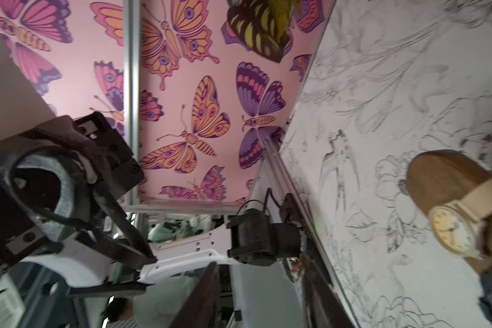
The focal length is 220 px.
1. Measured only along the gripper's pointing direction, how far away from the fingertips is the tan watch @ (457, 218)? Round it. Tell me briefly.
The tan watch @ (457, 218): 5 cm.
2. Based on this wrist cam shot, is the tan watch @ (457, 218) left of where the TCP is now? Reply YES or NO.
NO
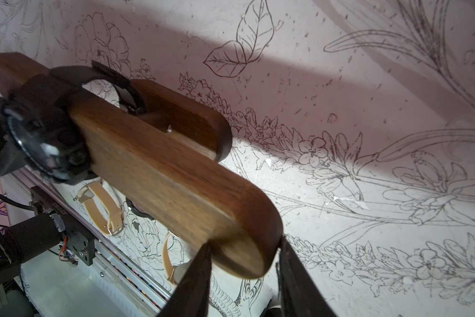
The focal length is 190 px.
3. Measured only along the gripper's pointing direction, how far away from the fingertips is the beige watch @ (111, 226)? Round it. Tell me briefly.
The beige watch @ (111, 226): 13 cm.
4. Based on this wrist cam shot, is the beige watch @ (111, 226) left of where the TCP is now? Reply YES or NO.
YES
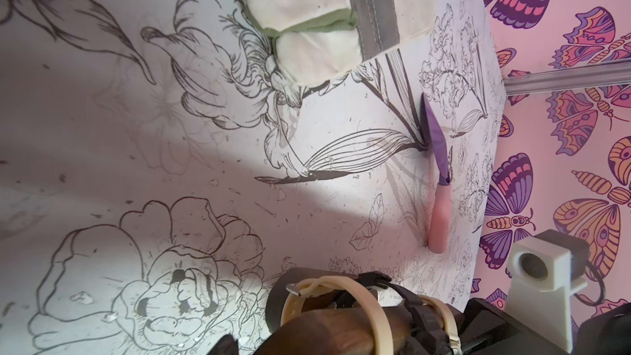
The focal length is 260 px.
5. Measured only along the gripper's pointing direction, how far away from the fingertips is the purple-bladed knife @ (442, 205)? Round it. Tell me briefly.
The purple-bladed knife @ (442, 205): 26 cm.
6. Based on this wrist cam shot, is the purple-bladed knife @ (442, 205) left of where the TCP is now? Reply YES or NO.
NO
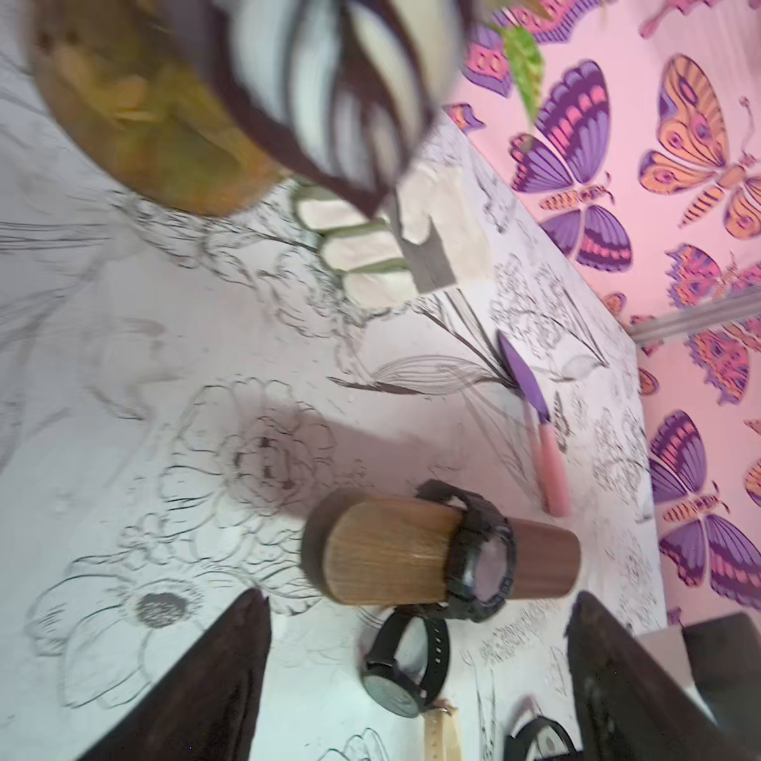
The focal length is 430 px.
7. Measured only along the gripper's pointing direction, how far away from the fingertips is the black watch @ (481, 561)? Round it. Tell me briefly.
The black watch @ (481, 561): 11 cm.
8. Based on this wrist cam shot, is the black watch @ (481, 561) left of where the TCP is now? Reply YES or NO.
NO
